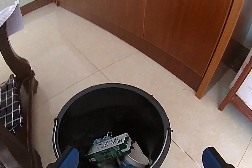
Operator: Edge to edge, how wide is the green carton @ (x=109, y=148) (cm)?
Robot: Approx. 5.3 centimeters.
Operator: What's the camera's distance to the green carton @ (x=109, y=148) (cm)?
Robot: Approx. 38.3 centimeters.
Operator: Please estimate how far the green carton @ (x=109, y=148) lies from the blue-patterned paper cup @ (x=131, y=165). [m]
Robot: Approx. 0.075 meters.
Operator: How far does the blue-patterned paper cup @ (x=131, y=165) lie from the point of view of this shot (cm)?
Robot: Approx. 37.4 centimeters.
